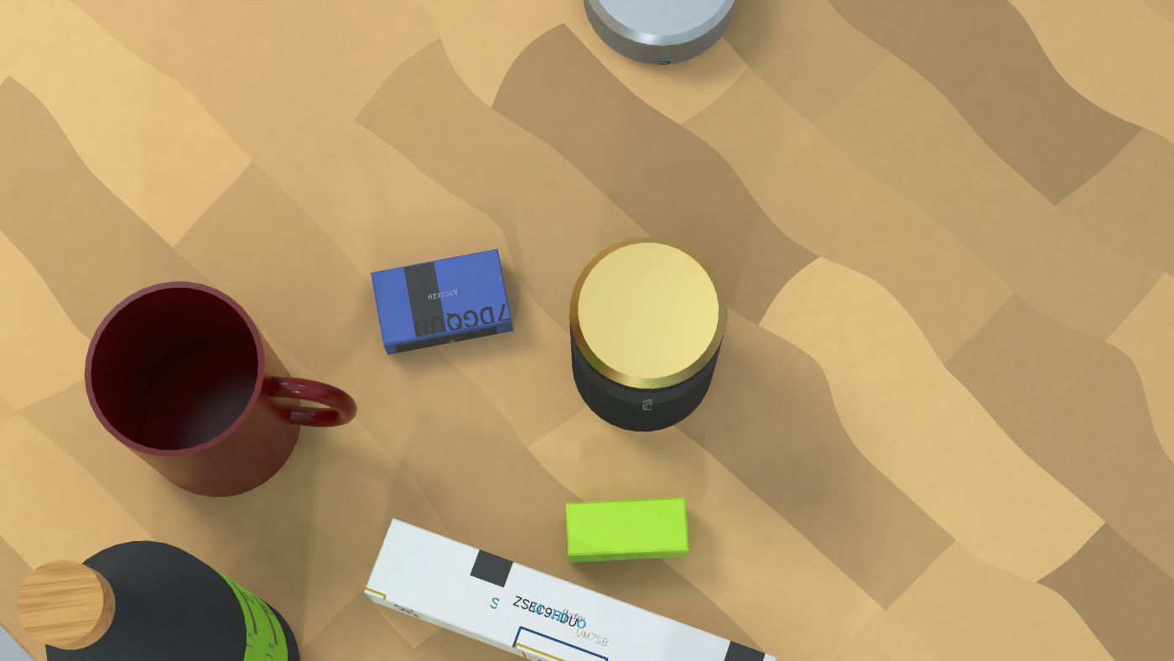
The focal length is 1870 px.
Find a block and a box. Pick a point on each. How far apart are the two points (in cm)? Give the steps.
Block: pixel (626, 529), depth ≈ 93.4 cm
Box: pixel (441, 301), depth ≈ 97.0 cm
Difference in the image plane ≈ 14.9 cm
Depth difference = 97.0 - 93.4 = 3.6 cm
Straight-line distance = √(difference in the image plane² + depth difference²) = √(14.9² + 3.6²) = 15.3 cm
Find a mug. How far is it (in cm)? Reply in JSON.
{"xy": [198, 386], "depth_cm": 97.8}
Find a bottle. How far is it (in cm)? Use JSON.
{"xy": [148, 610], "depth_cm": 71.8}
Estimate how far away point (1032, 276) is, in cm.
99.5
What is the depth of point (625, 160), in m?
1.01
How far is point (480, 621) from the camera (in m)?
0.91
